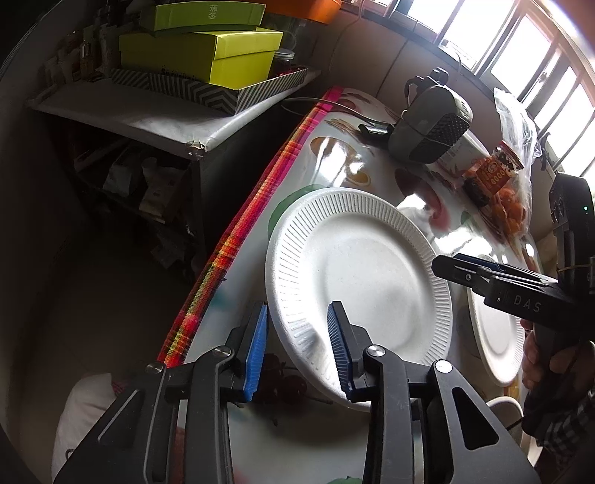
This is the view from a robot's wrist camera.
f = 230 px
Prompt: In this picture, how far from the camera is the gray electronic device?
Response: 19.9 centimeters

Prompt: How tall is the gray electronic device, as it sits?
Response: 13.2 centimeters

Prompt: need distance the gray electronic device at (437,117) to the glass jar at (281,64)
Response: 27.9 centimeters

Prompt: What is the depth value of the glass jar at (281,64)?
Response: 30.5 centimeters

